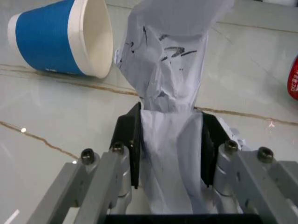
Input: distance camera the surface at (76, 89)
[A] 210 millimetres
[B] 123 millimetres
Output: A
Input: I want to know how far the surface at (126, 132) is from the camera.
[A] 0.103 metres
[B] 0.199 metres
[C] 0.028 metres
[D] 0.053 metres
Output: A
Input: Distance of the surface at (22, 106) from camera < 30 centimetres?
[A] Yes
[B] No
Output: A
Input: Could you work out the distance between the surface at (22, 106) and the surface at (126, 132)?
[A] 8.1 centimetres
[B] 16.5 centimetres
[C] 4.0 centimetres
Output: B
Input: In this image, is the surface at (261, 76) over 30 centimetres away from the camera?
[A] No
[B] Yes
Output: A
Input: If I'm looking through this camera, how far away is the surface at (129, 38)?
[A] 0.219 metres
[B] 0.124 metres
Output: B
